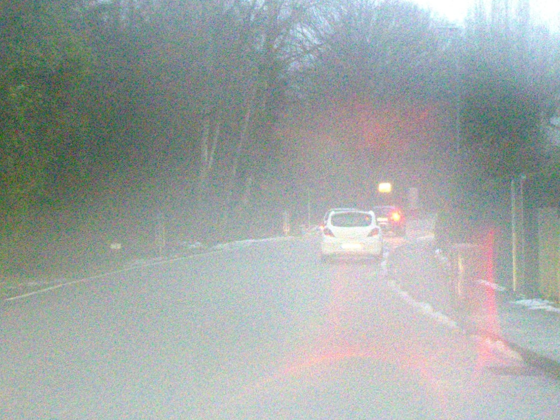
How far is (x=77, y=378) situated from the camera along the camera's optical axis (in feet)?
47.5

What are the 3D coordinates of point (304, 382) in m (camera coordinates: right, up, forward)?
(0.22, -1.48, 14.53)

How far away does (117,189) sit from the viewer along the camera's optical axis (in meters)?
50.7

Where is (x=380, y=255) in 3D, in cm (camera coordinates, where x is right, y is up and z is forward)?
(275, -125, 4584)

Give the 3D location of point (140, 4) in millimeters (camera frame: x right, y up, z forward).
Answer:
(-4218, 6165, 50543)

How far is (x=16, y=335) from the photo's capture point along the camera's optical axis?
1987 cm

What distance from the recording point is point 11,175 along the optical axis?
1364 inches

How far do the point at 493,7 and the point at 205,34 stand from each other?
498 inches

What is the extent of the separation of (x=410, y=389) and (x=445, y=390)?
11.7 inches

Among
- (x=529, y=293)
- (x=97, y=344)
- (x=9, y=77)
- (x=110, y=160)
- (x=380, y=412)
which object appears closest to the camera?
(x=380, y=412)

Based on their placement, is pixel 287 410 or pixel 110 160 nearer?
pixel 287 410

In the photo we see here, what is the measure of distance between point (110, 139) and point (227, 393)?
3659 centimetres

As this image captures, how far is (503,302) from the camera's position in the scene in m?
24.6

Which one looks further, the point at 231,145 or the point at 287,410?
the point at 231,145

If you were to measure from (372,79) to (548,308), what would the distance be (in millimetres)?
55154

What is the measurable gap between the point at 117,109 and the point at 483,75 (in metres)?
14.8

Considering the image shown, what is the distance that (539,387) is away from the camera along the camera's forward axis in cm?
1504

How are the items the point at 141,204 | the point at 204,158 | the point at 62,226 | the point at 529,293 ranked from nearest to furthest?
1. the point at 529,293
2. the point at 62,226
3. the point at 141,204
4. the point at 204,158

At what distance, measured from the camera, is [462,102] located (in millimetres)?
57026

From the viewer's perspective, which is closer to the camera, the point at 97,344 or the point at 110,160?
the point at 97,344

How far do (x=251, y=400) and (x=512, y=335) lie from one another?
6.26 metres

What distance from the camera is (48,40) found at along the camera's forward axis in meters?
29.3

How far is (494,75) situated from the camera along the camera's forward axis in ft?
187
